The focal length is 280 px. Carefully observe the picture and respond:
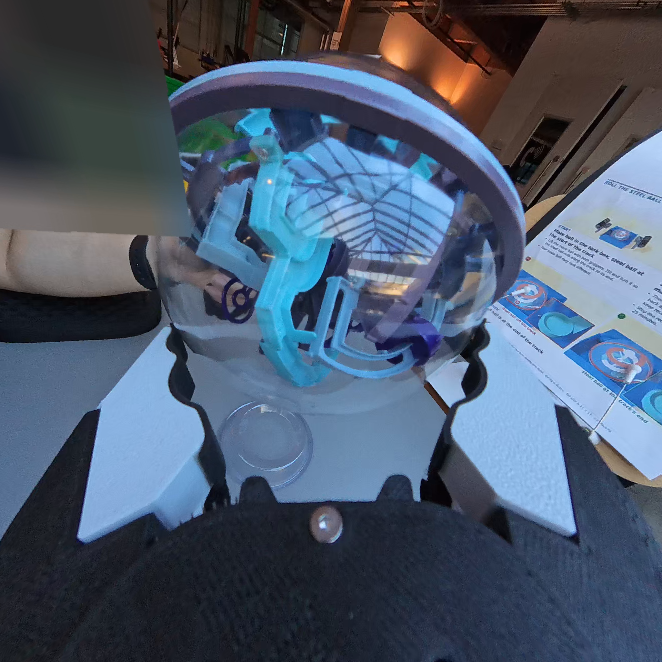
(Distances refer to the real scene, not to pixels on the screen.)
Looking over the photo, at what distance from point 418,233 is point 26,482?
14.03 inches

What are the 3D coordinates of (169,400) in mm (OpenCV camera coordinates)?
(-47, 20, 81)

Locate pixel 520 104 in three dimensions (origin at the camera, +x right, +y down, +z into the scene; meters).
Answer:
(2.746, -3.280, 4.025)

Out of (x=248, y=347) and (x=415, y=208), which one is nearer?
(x=415, y=208)

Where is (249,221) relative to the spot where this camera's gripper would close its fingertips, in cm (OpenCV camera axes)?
(-2.4, -2.1, -6.7)

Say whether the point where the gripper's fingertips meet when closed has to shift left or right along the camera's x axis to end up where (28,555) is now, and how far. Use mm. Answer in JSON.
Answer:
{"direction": "left", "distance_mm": 52}

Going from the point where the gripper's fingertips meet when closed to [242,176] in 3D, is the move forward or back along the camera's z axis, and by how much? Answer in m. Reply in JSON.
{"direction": "back", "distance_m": 0.068}

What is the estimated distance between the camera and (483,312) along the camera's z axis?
0.103 metres

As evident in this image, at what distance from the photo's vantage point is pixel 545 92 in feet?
12.369

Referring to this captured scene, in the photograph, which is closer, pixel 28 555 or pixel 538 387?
pixel 28 555

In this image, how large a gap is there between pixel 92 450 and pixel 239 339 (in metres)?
0.050

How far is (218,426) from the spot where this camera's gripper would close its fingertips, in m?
0.249

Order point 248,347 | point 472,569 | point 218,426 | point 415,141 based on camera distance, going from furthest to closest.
1. point 218,426
2. point 248,347
3. point 415,141
4. point 472,569

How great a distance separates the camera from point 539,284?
1.293ft

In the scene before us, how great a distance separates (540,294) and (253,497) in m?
0.464

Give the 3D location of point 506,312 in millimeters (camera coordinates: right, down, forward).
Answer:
(260, -27, 411)

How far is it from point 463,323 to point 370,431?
0.326 metres

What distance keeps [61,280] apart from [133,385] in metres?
0.345

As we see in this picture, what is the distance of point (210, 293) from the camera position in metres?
0.099

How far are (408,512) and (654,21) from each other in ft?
18.223

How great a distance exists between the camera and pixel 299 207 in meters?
0.084

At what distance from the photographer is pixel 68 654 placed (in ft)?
0.123

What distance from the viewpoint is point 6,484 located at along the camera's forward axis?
228 millimetres

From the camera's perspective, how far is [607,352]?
0.331 metres

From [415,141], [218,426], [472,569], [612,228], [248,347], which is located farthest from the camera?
[612,228]

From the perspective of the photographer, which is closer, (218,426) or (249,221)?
(249,221)

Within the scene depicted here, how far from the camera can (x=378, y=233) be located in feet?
0.279
